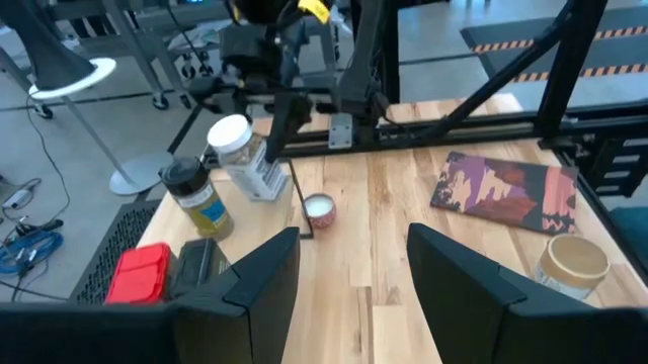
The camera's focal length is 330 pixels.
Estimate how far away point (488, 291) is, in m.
0.064
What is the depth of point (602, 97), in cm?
192.9
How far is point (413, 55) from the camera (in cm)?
269.9
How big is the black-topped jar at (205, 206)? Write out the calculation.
True size ≈ 11.0 cm
Opposite edges: (174, 161), (225, 236)
Apparent size = sqrt((225 - 174)^2 + (236 - 161)^2) = 91 px
